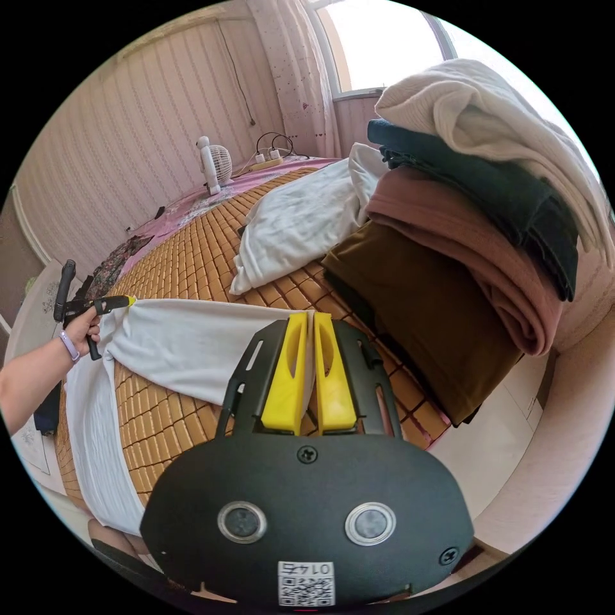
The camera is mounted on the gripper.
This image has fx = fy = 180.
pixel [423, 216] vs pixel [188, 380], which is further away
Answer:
Pixel [188, 380].
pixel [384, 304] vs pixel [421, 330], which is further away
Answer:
Pixel [384, 304].
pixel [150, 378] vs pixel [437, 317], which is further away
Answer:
Pixel [150, 378].
